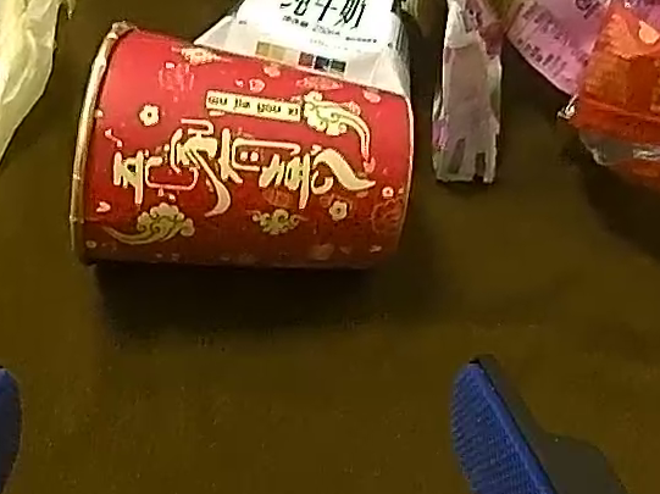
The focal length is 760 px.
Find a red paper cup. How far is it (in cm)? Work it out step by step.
Location: (211, 156)
Opposite edges: (78, 140), (410, 167)
Size in pixels = sqrt((410 - 78)^2 + (167 - 140)^2) = 333 px
Real size ≈ 8.4 cm
Depth = focal length * real size / size in pixels = 760 * 8.4 / 333 = 19.2 cm
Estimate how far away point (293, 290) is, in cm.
21.7
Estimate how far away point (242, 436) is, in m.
0.18
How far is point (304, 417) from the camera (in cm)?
18.8
